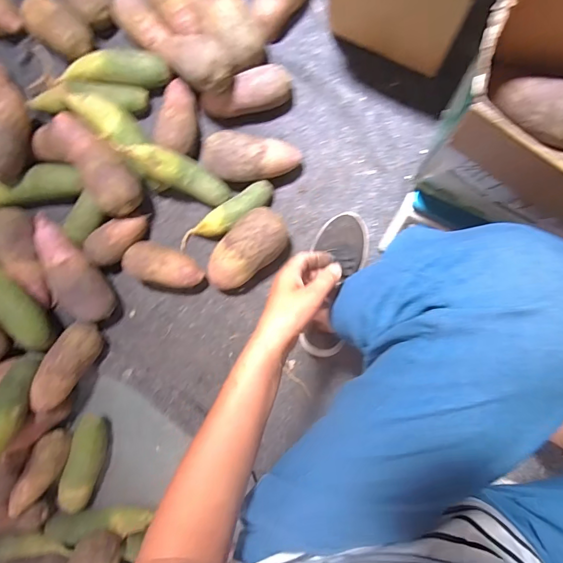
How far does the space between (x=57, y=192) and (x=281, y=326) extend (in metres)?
0.574

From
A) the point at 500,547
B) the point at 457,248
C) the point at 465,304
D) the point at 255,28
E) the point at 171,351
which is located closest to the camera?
the point at 465,304

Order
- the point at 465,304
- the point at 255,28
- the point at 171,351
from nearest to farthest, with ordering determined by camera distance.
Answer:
1. the point at 465,304
2. the point at 255,28
3. the point at 171,351

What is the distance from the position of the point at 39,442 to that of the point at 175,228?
47.1 centimetres

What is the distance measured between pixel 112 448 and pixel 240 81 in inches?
28.36

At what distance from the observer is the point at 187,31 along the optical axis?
0.693 metres

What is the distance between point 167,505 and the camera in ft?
1.050

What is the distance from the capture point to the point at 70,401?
75.3cm

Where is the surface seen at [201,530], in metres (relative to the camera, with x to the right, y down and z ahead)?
(-0.065, 0.207, 0.314)

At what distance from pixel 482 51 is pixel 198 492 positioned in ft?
1.402

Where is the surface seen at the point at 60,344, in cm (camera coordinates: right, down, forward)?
(-38.3, 11.3, 69.9)

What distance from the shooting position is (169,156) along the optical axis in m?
0.643

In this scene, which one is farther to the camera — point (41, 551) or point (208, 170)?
point (41, 551)

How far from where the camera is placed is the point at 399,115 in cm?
65.8

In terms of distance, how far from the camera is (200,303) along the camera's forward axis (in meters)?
0.720

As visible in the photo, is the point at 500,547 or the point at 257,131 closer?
the point at 500,547

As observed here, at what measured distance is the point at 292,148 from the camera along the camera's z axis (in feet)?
2.180

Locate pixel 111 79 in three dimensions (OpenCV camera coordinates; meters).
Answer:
(-0.282, -0.339, 0.686)

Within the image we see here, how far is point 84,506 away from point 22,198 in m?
0.589

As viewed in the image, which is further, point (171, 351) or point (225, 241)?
point (171, 351)

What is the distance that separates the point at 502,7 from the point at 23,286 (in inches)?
31.31

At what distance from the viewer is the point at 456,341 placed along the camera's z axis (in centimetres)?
22.6

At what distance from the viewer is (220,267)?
0.653 metres
